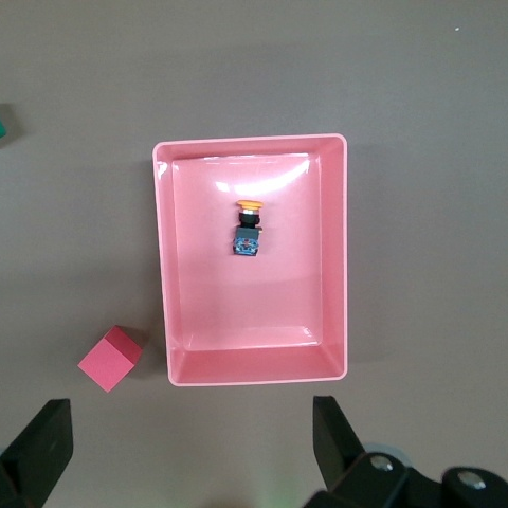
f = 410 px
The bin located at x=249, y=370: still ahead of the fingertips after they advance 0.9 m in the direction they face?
no
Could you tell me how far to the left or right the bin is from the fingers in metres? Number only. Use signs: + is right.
0.056
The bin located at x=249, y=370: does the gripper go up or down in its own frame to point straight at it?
down
